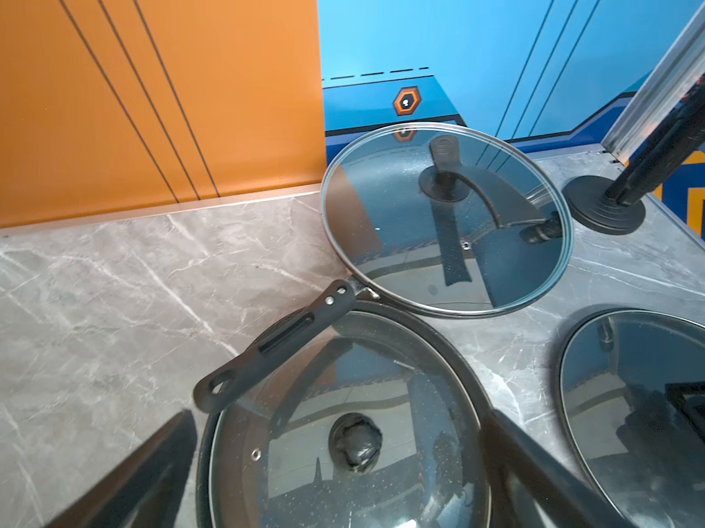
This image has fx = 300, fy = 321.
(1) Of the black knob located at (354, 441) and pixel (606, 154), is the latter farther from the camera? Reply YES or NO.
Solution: YES.
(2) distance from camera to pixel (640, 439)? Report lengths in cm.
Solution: 32 centimeters.
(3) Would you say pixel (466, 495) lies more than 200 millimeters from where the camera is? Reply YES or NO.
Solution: YES.
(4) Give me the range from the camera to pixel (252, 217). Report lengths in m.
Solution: 0.48 meters.
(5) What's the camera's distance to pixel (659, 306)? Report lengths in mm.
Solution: 410 millimeters.
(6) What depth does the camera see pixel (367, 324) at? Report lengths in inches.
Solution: 14 inches.
